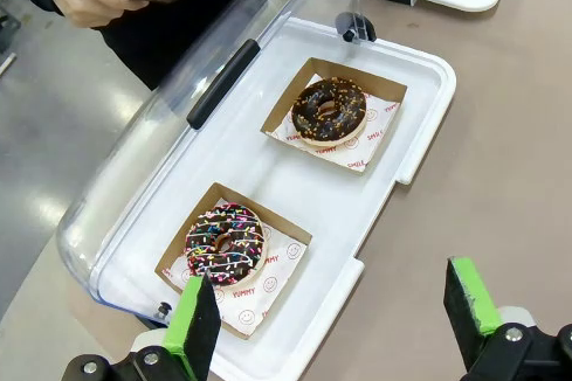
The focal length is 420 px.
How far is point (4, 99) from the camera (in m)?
2.230
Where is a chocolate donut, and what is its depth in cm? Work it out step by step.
Location: (329, 111)
Opposite edges: (295, 129), (363, 95)
Apparent span = √((363 - 295)² + (129 - 95)²) = 76 px
Actual span ≈ 9.2 cm
Depth = focal length × actual span / apparent span = 420 × 9.2 / 76 = 50.8 cm
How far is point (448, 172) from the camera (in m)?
0.477
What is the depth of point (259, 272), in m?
0.450
